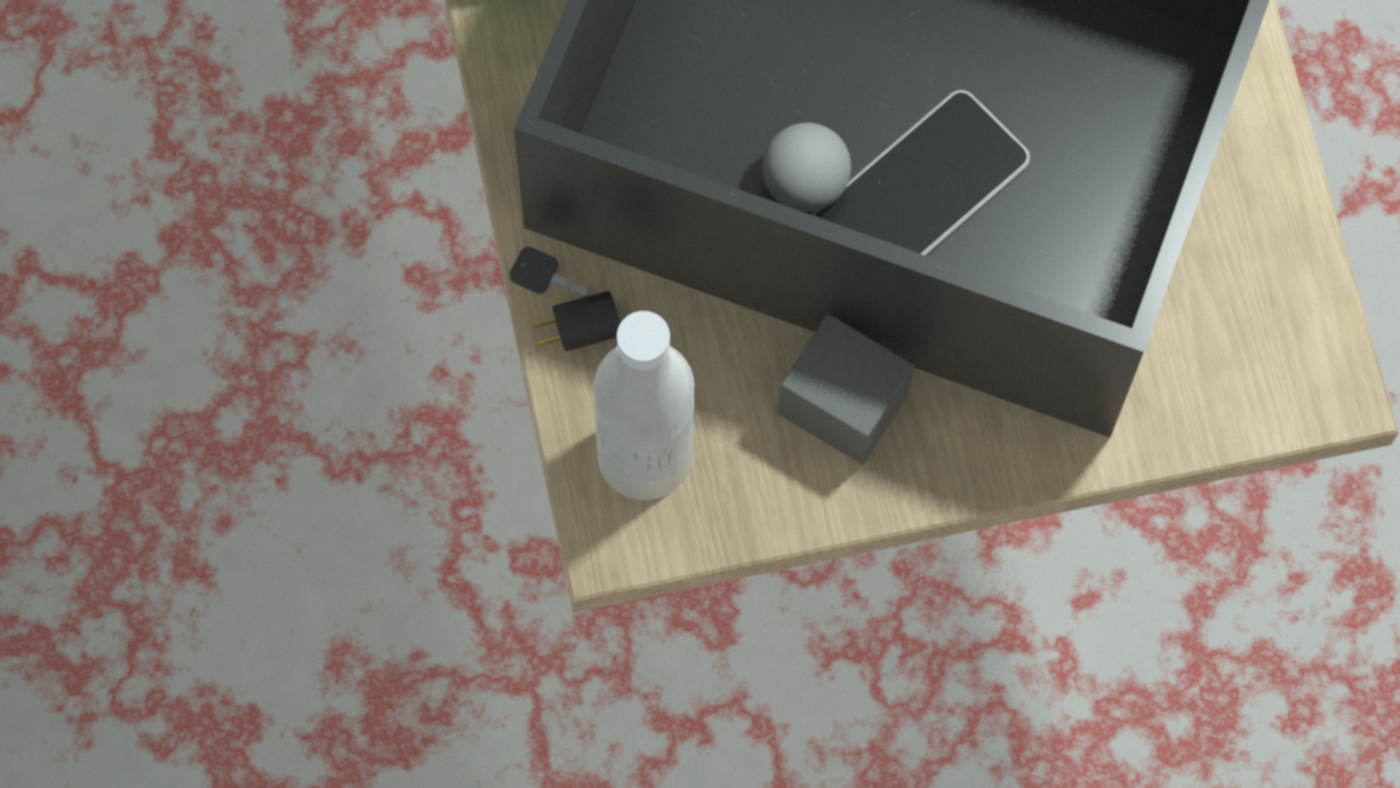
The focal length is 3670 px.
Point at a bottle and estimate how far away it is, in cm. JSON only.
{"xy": [644, 411], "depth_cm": 216.6}
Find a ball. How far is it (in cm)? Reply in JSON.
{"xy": [806, 167], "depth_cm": 232.4}
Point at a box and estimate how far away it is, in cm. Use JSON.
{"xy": [845, 389], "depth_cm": 227.5}
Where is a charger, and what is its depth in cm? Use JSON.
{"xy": [583, 321], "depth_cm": 233.0}
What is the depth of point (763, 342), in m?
2.348
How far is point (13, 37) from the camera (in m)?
3.372
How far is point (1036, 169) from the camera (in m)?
2.384
